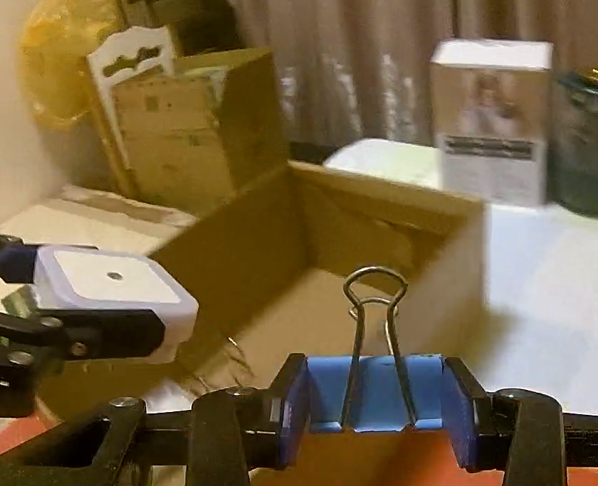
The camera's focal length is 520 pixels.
Of the surface at column 169, row 303 and the surface at column 596, row 20, which has the smaller depth?
The surface at column 169, row 303.

Is the surface at column 529, row 134 more remote from the camera than the surface at column 6, row 65?
Nope.

How distant is the surface at column 575, row 62 from the surface at column 596, row 20?
About 15 centimetres.

